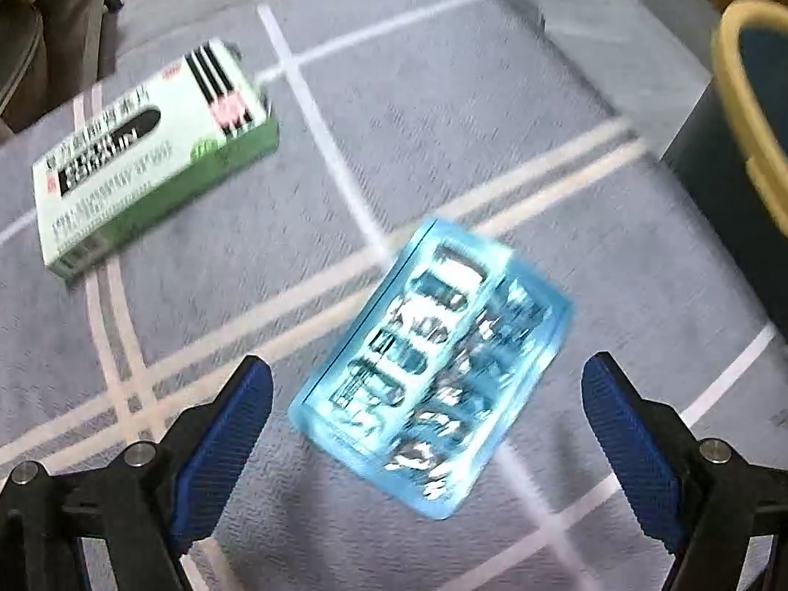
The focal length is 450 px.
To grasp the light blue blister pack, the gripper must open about 6.8 cm.
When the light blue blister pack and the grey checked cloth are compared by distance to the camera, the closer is the light blue blister pack.
